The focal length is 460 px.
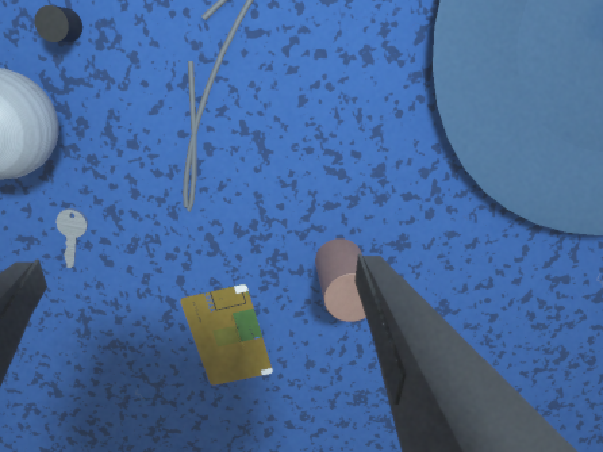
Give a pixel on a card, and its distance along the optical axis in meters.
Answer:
(227, 334), 0.368 meters

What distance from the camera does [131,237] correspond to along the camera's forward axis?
331mm

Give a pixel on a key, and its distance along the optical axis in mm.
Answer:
(72, 230), 322 mm

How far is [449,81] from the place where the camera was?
29.5 centimetres

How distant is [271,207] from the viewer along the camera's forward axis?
0.33 meters

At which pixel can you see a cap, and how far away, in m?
(58, 23), 0.253 m

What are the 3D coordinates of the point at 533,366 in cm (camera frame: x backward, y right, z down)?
(-40.2, 18.8, 11.4)

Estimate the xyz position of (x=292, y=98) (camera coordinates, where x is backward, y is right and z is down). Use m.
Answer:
(-0.304, -0.006, -0.085)

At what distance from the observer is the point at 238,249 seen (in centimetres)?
34.2

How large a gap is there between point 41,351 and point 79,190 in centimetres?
14.7

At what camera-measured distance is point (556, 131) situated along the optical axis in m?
0.32

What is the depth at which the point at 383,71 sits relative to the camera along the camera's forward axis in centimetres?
30.3

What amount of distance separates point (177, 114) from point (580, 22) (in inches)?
10.23

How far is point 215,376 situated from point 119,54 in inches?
10.22

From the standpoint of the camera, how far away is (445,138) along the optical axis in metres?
0.32

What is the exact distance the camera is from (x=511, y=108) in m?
0.31

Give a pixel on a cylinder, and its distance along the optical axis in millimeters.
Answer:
[340, 279], 295 millimeters
